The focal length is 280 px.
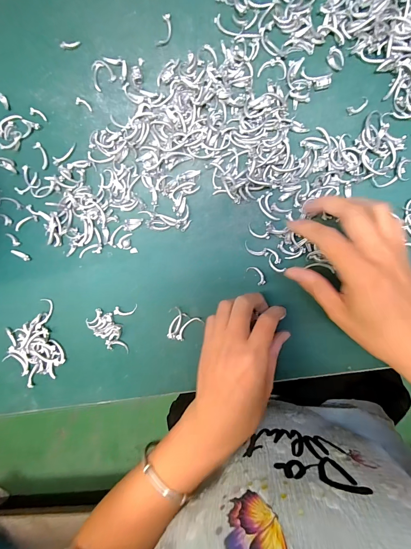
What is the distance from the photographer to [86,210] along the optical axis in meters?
0.294

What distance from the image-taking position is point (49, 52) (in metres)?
0.304

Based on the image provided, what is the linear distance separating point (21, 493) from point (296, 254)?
1.454 metres

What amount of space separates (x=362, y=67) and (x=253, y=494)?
37.8 centimetres

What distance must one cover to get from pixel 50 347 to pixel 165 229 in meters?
0.180

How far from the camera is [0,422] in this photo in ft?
3.888

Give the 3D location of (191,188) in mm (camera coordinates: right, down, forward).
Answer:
(-14, -88, 285)

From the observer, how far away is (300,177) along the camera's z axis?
0.271 meters

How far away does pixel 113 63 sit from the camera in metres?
0.294

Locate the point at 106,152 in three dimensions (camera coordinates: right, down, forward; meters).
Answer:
(-0.106, -0.130, 0.295)

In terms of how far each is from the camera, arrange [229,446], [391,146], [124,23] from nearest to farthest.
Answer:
[229,446]
[391,146]
[124,23]

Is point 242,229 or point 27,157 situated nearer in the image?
point 242,229

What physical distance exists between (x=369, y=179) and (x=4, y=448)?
1.552 m

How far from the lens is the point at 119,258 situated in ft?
0.974

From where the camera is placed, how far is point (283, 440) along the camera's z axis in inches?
9.74

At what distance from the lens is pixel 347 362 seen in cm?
26.9

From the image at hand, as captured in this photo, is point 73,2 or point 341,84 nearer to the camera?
point 341,84

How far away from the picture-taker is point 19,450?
1.137 m

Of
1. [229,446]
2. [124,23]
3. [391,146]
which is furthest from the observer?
[124,23]

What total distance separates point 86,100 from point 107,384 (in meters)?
0.307

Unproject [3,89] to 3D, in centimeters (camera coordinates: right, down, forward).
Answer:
(-22.7, -20.8, 31.1)

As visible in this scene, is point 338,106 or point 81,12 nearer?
point 338,106

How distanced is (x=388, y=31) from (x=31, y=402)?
1.694 feet
